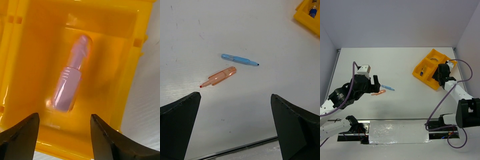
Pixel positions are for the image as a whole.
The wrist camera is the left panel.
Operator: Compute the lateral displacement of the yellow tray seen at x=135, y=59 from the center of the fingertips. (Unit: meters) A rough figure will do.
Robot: 0.06 m to the right
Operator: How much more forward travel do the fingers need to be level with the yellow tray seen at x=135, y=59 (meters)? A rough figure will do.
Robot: around 0.04 m
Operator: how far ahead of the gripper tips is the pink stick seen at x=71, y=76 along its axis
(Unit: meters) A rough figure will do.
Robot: around 0.05 m
